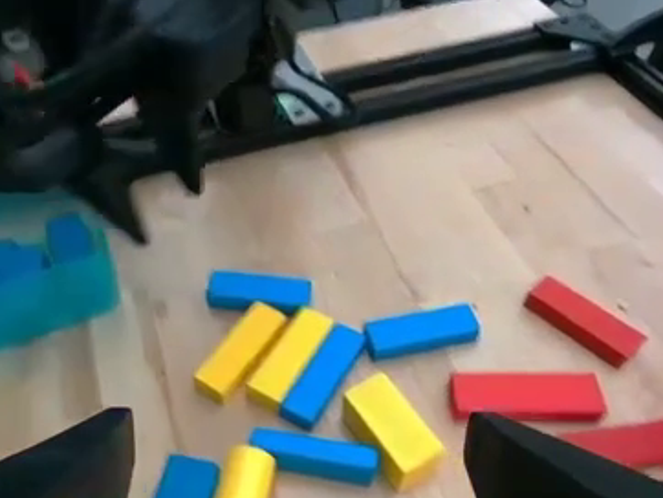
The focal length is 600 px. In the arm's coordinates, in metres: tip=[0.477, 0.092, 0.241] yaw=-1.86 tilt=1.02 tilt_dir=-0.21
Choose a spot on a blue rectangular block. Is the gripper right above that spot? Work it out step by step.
Blue rectangular block: at (418, 332)
Where the gripper would land: below the image
Offset right in the image ≈ 0.072 m
Offset up in the image ≈ 0.193 m
Image right, in the arm's axes = (cos(yaw), sin(yaw)) = (cos(-1.86), sin(-1.86)) = (-0.285, -0.958)
Image up, in the arm's axes = (-sin(yaw), cos(yaw)) = (0.958, -0.285)
Move = offset right × image right + offset up × image up = 0.072 × (-0.285, -0.958) + 0.193 × (0.958, -0.285) = (0.164, -0.124) m
Target = tip + move = (0.477, 0.092) + (0.164, -0.124) = (0.641, -0.032) m
Length of the move = √(0.164² + (-0.124)²) = 0.206 m
Lined up (within 0.02 m)? 0.206 ≥ 0.02, so no
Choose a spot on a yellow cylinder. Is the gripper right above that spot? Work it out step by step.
Yellow cylinder: at (246, 476)
Where the gripper would land: below the image
Offset right in the image ≈ -0.042 m
Offset up in the image ≈ 0.086 m
Image right, in the arm's axes = (cos(yaw), sin(yaw)) = (cos(-1.86), sin(-1.86)) = (-0.285, -0.958)
Image up, in the arm's axes = (-sin(yaw), cos(yaw)) = (0.958, -0.285)
Move = offset right × image right + offset up × image up = -0.042 × (-0.285, -0.958) + 0.086 × (0.958, -0.285) = (0.094, 0.016) m
Target = tip + move = (0.477, 0.092) + (0.094, 0.016) = (0.571, 0.108) m
Length of the move = √(0.094² + 0.016²) = 0.095 m
Lined up (within 0.02 m)? 0.095 ≥ 0.02, so no
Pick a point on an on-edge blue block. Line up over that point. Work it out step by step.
On-edge blue block: at (312, 390)
Where the gripper would land: below the image
Offset right in the image ≈ -0.003 m
Offset up in the image ≈ 0.150 m
Image right, in the arm's axes = (cos(yaw), sin(yaw)) = (cos(-1.86), sin(-1.86)) = (-0.285, -0.958)
Image up, in the arm's axes = (-sin(yaw), cos(yaw)) = (0.958, -0.285)
Move = offset right × image right + offset up × image up = -0.003 × (-0.285, -0.958) + 0.150 × (0.958, -0.285) = (0.145, -0.040) m
Target = tip + move = (0.477, 0.092) + (0.145, -0.040) = (0.622, 0.052) m
Length of the move = √(0.145² + (-0.040)²) = 0.150 m
Lined up already (within 0.02 m)? 0.150 ≥ 0.02, so no
